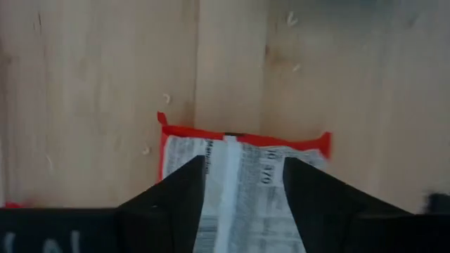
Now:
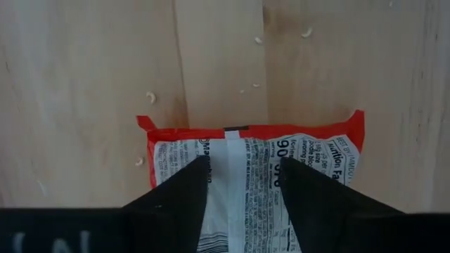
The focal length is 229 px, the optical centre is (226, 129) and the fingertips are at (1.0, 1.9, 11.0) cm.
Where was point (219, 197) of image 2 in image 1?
[215, 184]
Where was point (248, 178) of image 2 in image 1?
[242, 172]
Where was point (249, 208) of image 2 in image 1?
[240, 197]
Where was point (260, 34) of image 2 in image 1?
[261, 64]
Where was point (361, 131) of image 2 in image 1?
[328, 145]
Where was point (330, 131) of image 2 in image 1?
[306, 146]
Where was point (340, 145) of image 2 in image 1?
[313, 156]
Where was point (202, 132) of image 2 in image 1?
[207, 133]
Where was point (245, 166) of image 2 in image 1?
[240, 163]
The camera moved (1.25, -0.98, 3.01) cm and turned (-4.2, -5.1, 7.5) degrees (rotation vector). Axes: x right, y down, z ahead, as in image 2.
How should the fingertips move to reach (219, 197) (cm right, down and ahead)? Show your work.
In image 1: (215, 184)
Lens distortion: small
With the camera's turn undone = (215, 184) rotated by (4.2, 5.1, -7.5) degrees = (241, 166)
Shift in y = 166 - 197 = -31 px
Pixels from centre = 166 - 129 = 37 px
Depth = (focal length * move down - pixels from centre * move ahead) / shift = (229 * (-0.98) - 37 * 3.01) / (-31) = (-224.42 - 111.37) / (-31) = -335.79 / (-31) = 10.8 cm
Right of the camera = (x - centre x) * depth / focal length = (219 - 226) * 10.8 / 229 = -0.3 cm
Down from the camera = (y - centre y) * depth / focal length = (197 - 129) * 10.8 / 229 = 3.2 cm
Offset = (right, down, depth) - fingertips = (-0.3, 3.2, 10.8) - (1.0, 1.9, 11.0) = (-1.3, 1.3, -0.2) cm
If I closed now, would that point be between the fingertips? maybe
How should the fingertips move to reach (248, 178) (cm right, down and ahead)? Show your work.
In image 1: (242, 172)
Lens distortion: small
With the camera's turn undone = (242, 172) rotated by (4.2, 5.1, -7.5) degrees = (267, 151)
Shift in y = 151 - 178 = -27 px
Pixels from centre = 151 - 129 = 22 px
Depth = (focal length * move down - pixels from centre * move ahead) / shift = (229 * (-0.98) - 22 * 3.01) / (-27) = (-224.42 - 66.22) / (-27) = -290.64 / (-27) = 10.8 cm
Right of the camera = (x - centre x) * depth / focal length = (248 - 226) * 10.8 / 229 = 1.0 cm
Down from the camera = (y - centre y) * depth / focal length = (178 - 129) * 10.8 / 229 = 2.3 cm
Offset = (right, down, depth) - fingertips = (1.0, 2.3, 10.8) - (1.0, 1.9, 11.0) = (0.0, 0.4, -0.2) cm
If I closed now, would that point be between the fingertips? yes
